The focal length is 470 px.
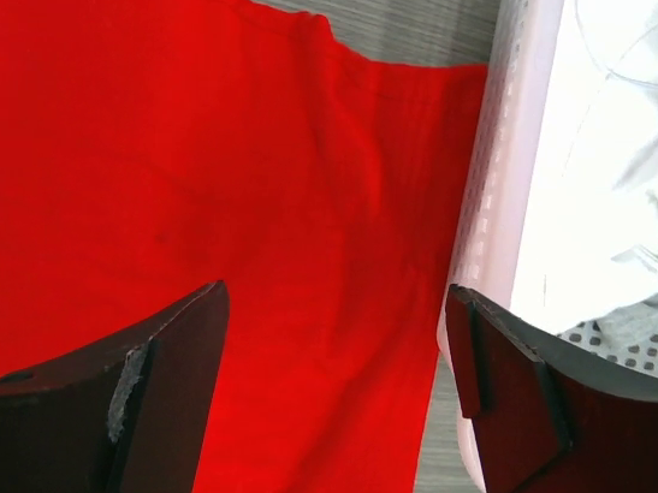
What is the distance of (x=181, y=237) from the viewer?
238 millimetres

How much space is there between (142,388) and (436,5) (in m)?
0.263

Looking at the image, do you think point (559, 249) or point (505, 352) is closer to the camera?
point (505, 352)

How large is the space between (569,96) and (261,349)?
0.207 meters

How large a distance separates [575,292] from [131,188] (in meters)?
0.239

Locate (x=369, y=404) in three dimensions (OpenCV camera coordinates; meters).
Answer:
(0.023, 0.089, 0.263)

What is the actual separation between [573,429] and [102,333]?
0.714ft

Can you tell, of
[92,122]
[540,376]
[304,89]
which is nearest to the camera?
[540,376]

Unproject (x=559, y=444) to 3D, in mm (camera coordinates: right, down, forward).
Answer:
(38, 33, 76)

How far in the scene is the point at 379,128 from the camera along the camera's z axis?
261mm

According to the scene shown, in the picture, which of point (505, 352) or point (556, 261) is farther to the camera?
point (556, 261)

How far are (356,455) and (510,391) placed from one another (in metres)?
0.185

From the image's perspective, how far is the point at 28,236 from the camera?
0.223 meters

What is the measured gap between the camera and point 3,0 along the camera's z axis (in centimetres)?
21.8

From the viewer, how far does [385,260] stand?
0.865ft

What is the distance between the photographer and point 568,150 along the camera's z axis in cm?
23.8

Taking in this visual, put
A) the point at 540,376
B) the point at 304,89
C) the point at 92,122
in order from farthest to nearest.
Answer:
the point at 304,89
the point at 92,122
the point at 540,376

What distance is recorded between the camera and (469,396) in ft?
0.429

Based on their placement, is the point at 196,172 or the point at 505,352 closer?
the point at 505,352

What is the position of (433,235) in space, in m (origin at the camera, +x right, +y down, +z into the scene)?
(0.060, -0.007, 0.270)

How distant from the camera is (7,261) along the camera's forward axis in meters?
0.221

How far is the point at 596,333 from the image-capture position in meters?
0.292

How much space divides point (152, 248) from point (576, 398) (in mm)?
208
